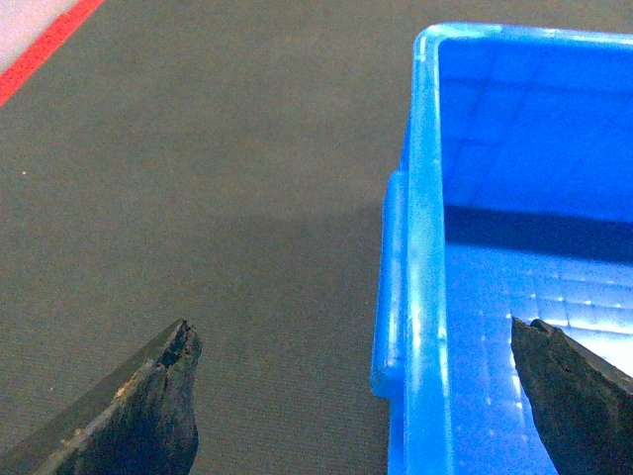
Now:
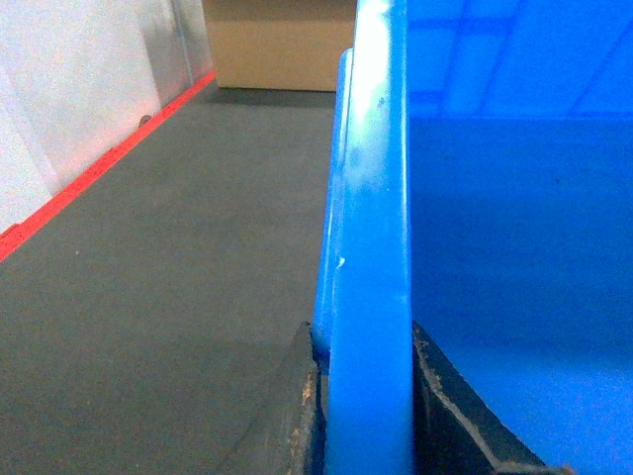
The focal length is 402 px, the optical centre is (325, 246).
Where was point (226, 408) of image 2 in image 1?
[224, 404]
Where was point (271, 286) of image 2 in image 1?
[276, 231]
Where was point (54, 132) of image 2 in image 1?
out of view
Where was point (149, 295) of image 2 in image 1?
[121, 239]
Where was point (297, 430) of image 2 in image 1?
on the gripper
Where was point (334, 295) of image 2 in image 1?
moved
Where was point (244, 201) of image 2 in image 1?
[238, 103]
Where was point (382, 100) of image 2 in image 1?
moved
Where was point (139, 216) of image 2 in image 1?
[103, 121]
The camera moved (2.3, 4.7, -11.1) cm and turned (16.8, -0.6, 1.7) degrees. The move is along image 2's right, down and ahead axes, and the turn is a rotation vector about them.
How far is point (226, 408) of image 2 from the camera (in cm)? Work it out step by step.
In image 1: (224, 404)
Lens distortion: small
With the camera's turn undone = (224, 404) rotated by (-16.8, 0.6, -1.7) degrees = (218, 566)
Parallax in y = 566 - 408 = 158 px
Pixels from centre = 566 - 246 = 320 px
Depth = (focal length · move down - pixels from centre · move ahead) / parallax = (402 · 4.7 - 320 · (-11.1)) / 158 = (1889.4 - (-3552)) / 158 = 5441.4 / 158 = 34.4 cm
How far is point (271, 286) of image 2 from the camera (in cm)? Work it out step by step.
In image 1: (276, 231)
Lens distortion: small
With the camera's turn undone = (276, 231) rotated by (-16.8, 0.6, -1.7) degrees = (280, 353)
Parallax in y = 353 - 286 = 67 px
Pixels from centre = 353 - 246 = 107 px
Depth = (focal length · move down - pixels from centre · move ahead) / parallax = (402 · 4.7 - 107 · (-11.1)) / 67 = (1889.4 - (-1187.7)) / 67 = 3077.1 / 67 = 45.9 cm
